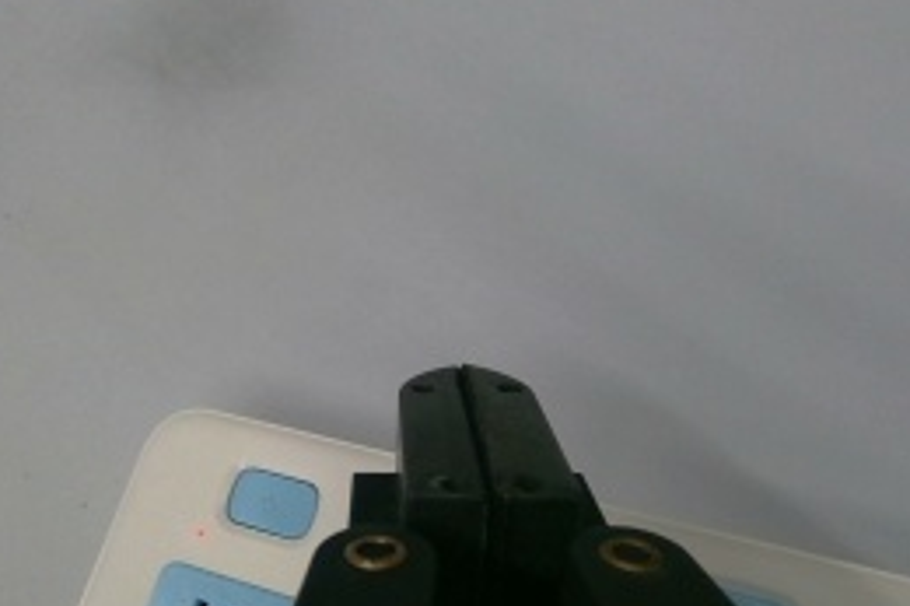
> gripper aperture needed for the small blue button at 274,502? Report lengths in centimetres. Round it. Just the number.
1
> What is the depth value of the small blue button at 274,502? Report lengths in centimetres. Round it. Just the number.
14
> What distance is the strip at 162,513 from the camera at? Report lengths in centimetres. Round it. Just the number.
15
